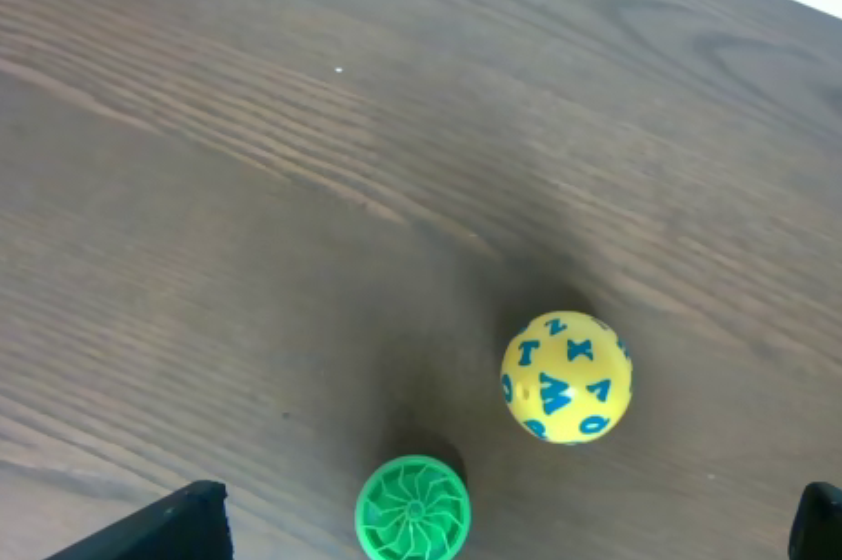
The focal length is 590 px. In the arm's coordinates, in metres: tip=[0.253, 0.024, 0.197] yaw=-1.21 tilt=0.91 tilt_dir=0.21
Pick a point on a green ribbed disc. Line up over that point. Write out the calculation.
Green ribbed disc: at (411, 513)
Going straight down, the gripper lands at: (419, 558)
Gap right in the image ≈ -0.005 m
Gap up in the image ≈ 0.018 m
Image right, in the arm's axes = (cos(yaw), sin(yaw)) = (cos(-1.21), sin(-1.21)) = (0.353, -0.936)
Image up, in the arm's axes = (-sin(yaw), cos(yaw)) = (0.936, 0.353)
Move = gap right × image right + gap up × image up = -0.005 × (0.353, -0.936) + 0.018 × (0.936, 0.353) = (0.015, 0.011) m
Target = tip + move = (0.253, 0.024) + (0.015, 0.011) = (0.268, 0.035) m
Distance to move = √(0.015² + 0.011²) = 0.019 m
Lined up before moving (within 0.02 m)? 0.019 < 0.02, so yes
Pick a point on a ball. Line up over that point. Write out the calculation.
Ball: at (566, 379)
Going straight down, the gripper lands at: (419, 558)
Gap right in the image ≈ 0.058 m
Gap up in the image ≈ 0.073 m
Image right, in the arm's axes = (cos(yaw), sin(yaw)) = (cos(-1.21), sin(-1.21)) = (0.353, -0.936)
Image up, in the arm's axes = (-sin(yaw), cos(yaw)) = (0.936, 0.353)
Move = gap right × image right + gap up × image up = 0.058 × (0.353, -0.936) + 0.073 × (0.936, 0.353) = (0.089, -0.029) m
Target = tip + move = (0.253, 0.024) + (0.089, -0.029) = (0.342, -0.005) m
Distance to move = √(0.089² + (-0.029)²) = 0.094 m
Lined up before moving (within 0.02 m)? 0.094 ≥ 0.02, so no
